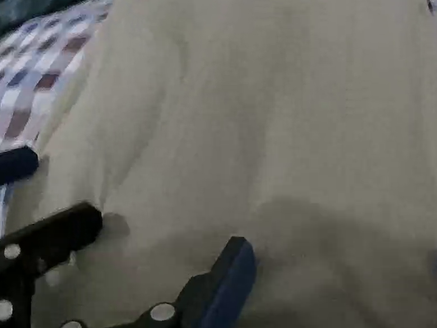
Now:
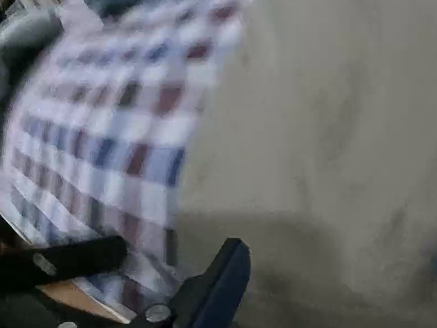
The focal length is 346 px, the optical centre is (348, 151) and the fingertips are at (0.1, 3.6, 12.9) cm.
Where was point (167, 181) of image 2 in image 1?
[3, 200]
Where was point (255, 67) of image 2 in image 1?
[79, 97]
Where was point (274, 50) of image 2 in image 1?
[97, 81]
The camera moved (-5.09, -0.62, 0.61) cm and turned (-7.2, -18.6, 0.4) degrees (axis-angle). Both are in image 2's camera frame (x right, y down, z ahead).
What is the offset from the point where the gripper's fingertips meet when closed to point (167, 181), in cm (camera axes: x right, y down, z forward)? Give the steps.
Match in image 1: (3, 200)
Lens distortion: too large to triangulate
Estimated depth ≈ 18.7 cm
Right of the camera ≈ -10.9 cm
Down from the camera ≈ 1.8 cm
From the fingertips = (right, down, depth) − fingertips = (-10.9, 1.8, 18.7) − (0.1, 3.6, 12.9) = (-11.0, -1.8, 5.8) cm
Between the fingers? no
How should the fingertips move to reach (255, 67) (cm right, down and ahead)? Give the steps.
Match in image 1: (79, 97)
Lens distortion: too large to triangulate
Estimated depth ≈ 19.9 cm
Right of the camera ≈ -5.6 cm
Down from the camera ≈ -5.1 cm
From the fingertips = (right, down, depth) − fingertips = (-5.6, -5.1, 19.9) − (0.1, 3.6, 12.9) = (-5.7, -8.7, 7.0) cm
Between the fingers? no
